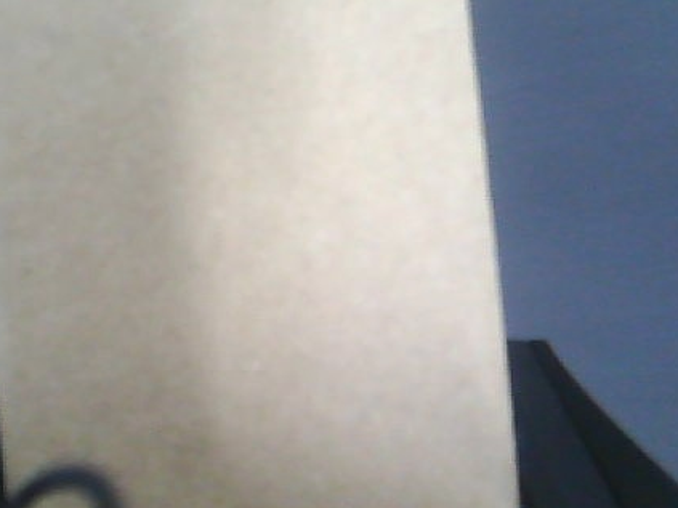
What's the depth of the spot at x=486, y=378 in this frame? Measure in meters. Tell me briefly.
The z-distance from the camera to the spot at x=486, y=378 is 0.086 meters.

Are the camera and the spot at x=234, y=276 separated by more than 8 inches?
no

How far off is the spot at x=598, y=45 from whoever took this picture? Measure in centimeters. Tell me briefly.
Looking through the camera, the spot at x=598, y=45 is about 35.3 centimeters away.

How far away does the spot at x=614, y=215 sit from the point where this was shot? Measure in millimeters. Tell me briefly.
From the lens, the spot at x=614, y=215 is about 348 millimeters away.

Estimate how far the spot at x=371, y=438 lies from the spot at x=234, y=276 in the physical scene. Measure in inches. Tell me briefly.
Going straight from the spot at x=234, y=276 to the spot at x=371, y=438 covers 0.8 inches.

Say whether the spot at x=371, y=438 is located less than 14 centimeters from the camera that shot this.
yes

